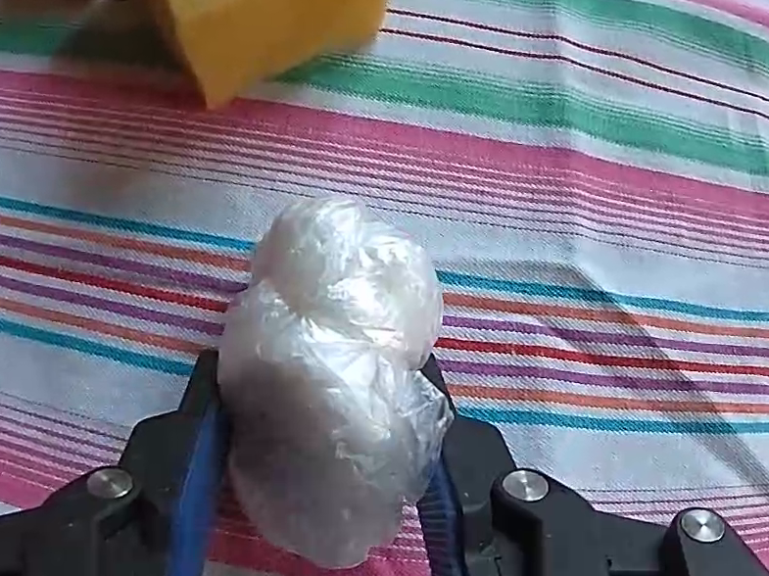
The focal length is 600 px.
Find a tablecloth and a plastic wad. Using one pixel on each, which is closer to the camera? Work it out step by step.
Tablecloth: pixel (711, 166), depth: about 14.9 cm
Plastic wad: pixel (334, 381), depth: about 9.1 cm
Compare the depths: 9.1 < 14.9
Closer: plastic wad
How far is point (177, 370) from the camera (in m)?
0.124
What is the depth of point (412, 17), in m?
0.165
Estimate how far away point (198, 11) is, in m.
0.120
